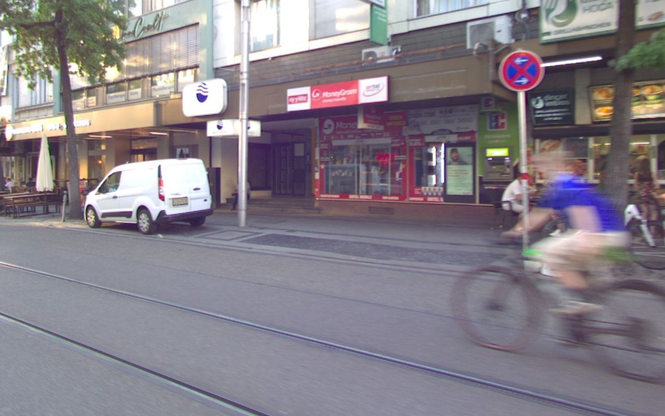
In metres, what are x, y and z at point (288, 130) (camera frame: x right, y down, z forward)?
(-1.73, -2.93, 20.49)

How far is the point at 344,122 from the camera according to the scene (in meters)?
15.7

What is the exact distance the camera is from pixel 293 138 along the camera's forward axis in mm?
22276

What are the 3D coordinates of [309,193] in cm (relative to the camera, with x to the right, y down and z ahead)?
(-87, -52, 2009)

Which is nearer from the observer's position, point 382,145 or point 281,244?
point 281,244

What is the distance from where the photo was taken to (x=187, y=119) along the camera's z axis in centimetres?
1622

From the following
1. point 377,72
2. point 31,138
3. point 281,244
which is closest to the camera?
point 281,244

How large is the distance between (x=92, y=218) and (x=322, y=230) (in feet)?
22.0

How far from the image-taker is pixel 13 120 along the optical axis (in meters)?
23.9

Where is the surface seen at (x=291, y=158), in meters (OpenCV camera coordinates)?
(-1.63, -1.89, 20.64)

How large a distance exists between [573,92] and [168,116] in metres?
11.6

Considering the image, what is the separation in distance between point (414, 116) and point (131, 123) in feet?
32.2

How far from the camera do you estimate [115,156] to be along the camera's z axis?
22.8 m

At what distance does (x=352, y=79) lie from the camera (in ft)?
41.2

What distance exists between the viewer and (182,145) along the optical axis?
20.2 metres

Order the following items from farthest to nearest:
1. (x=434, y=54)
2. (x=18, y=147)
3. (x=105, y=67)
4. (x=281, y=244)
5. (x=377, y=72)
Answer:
1. (x=18, y=147)
2. (x=105, y=67)
3. (x=434, y=54)
4. (x=377, y=72)
5. (x=281, y=244)

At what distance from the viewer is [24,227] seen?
1521cm

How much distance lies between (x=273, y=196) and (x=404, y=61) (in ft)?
33.8

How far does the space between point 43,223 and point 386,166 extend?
1137 centimetres

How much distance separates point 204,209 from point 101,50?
7223 mm

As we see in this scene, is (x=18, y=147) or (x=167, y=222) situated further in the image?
(x=18, y=147)

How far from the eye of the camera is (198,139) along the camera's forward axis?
64.7 feet
